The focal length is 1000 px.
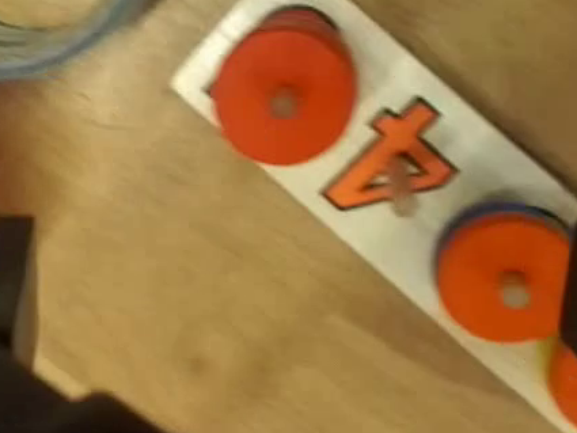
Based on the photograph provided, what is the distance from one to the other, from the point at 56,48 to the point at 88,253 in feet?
0.281

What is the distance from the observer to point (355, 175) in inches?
11.87

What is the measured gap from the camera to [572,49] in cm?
30.0

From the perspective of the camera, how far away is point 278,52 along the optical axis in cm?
25.0

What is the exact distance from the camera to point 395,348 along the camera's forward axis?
0.332 metres

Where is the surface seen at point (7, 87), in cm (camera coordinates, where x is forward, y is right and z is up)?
(31.1, -9.1, 4.1)

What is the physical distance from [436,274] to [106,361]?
0.117 m

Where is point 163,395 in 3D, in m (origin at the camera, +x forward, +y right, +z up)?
(0.342, -0.043, -0.060)

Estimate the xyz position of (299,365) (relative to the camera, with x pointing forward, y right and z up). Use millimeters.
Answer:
(336, 2, -48)

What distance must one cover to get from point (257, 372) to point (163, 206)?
0.063 m

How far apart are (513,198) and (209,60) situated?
0.096 metres

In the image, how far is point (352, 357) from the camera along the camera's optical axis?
33.4cm

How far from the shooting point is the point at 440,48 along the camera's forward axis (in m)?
0.301

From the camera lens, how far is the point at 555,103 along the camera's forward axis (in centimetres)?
30.5

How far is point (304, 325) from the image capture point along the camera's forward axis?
0.331 m

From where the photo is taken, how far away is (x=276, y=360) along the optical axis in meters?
0.335
